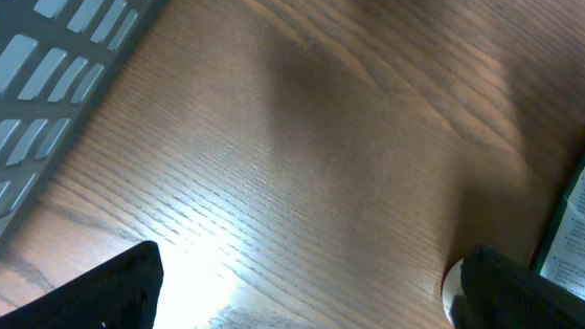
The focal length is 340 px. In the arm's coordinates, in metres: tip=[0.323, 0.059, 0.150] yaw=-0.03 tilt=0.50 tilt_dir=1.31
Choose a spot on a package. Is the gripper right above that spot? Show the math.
Package: at (581, 259)
Going straight down, the gripper lands at: (281, 190)
Offset right in the image ~ 0.234 m
Offset up in the image ~ -0.053 m
Image right, in the arm's axes = (cos(yaw), sin(yaw)) = (cos(-0.03), sin(-0.03)) = (1.000, -0.030)
Image up, in the arm's axes = (-sin(yaw), cos(yaw)) = (0.030, 1.000)
Move = offset right * image right + offset up * image up = 0.234 * (1.000, -0.030) + (-0.053) * (0.030, 1.000) = (0.232, -0.060) m
Target = tip + move = (0.323, 0.059) + (0.232, -0.060) = (0.555, -0.001) m
Length of the move = sqrt(0.232**2 + (-0.060)**2) = 0.240 m
Lined up (within 0.02 m)? 0.240 >= 0.02, so no
